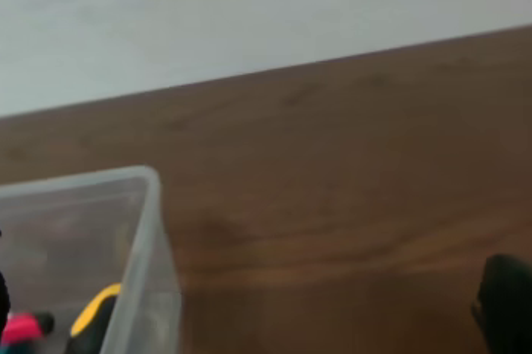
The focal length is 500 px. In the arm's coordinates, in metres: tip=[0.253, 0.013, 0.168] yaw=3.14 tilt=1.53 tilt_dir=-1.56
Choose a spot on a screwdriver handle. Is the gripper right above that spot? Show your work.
Screwdriver handle: at (84, 339)
Where the gripper would land: below the picture
Offset right in the picture ≈ -0.121 m
Offset up in the picture ≈ 0.121 m
Picture right, in the arm's axes = (cos(yaw), sin(yaw)) = (cos(3.14), sin(3.14)) = (-1.000, 0.002)
Picture up, in the arm's axes = (-sin(yaw), cos(yaw)) = (-0.002, -1.000)
Move = offset right * picture right + offset up * picture up = -0.121 * (-1.000, 0.002) + 0.121 * (-0.002, -1.000) = (0.121, -0.121) m
New position = tip + move = (0.253, 0.013) + (0.121, -0.121) = (0.374, -0.108) m
Length of the move = sqrt(0.121^2 + (-0.121)^2) = 0.171 m
Lined up (within 0.02 m)? 0.171 >= 0.02, so no
